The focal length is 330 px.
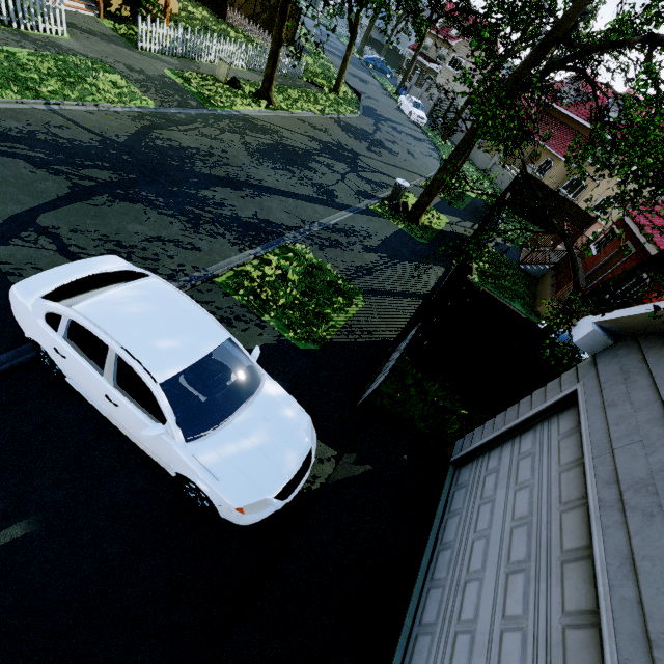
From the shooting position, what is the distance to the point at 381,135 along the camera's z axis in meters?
22.3

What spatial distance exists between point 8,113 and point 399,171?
16.1 meters

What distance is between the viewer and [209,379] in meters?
5.02

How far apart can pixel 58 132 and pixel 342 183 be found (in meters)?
9.30

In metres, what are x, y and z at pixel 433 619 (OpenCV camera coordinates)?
(1.13, 3.23, 3.72)

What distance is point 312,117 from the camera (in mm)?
18344

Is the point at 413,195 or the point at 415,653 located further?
the point at 413,195

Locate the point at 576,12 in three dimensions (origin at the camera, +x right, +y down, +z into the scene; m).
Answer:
(6.80, -8.87, 9.23)

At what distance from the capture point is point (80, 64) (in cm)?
1081

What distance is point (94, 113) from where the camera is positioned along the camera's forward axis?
952 cm

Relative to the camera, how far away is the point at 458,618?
343cm

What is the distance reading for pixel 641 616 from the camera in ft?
6.71

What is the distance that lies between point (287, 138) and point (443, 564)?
15.8m

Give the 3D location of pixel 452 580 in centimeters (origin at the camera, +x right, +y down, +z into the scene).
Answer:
(142, 291, 389)

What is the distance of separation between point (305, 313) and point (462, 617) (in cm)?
559

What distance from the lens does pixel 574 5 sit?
30.2ft

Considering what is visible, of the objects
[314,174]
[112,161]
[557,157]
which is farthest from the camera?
[557,157]

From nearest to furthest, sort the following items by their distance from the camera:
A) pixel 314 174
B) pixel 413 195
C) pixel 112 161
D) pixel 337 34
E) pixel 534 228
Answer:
pixel 112 161 < pixel 314 174 < pixel 413 195 < pixel 534 228 < pixel 337 34

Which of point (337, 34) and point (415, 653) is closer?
point (415, 653)

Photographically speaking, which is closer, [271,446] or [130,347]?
[130,347]

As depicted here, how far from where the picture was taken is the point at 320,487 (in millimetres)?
5121

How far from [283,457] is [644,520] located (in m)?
3.44

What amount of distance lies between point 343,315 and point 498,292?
7.79m
